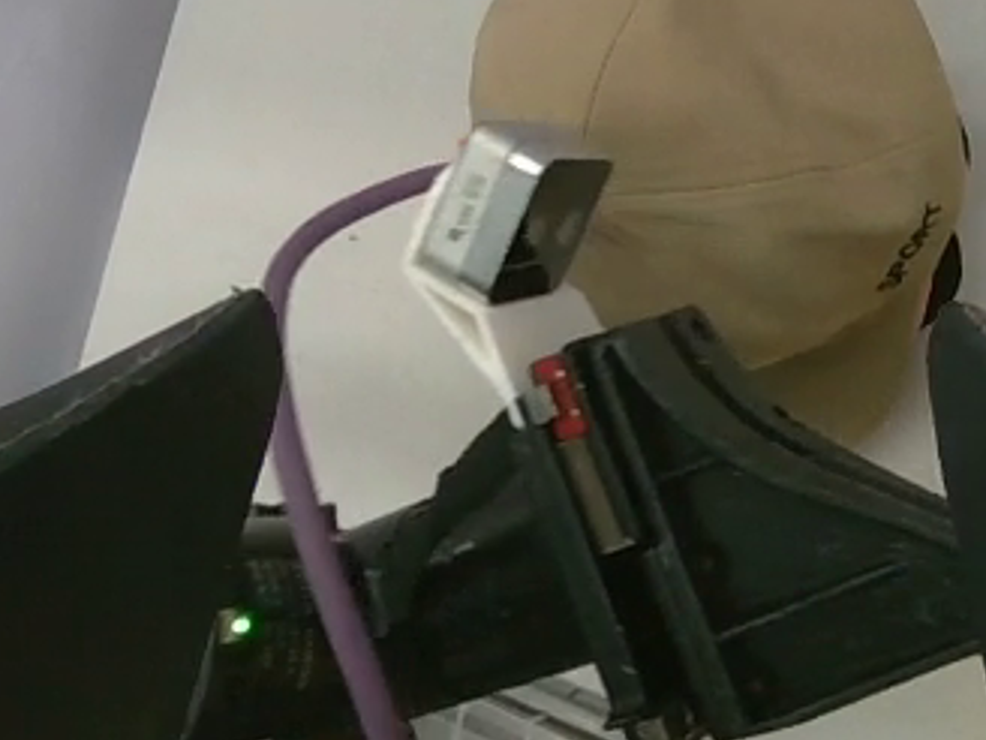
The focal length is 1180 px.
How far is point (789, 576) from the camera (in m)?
0.28
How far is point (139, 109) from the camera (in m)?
0.98
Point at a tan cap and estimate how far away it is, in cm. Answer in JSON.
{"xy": [765, 103], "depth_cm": 39.1}
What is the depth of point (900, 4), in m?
0.42
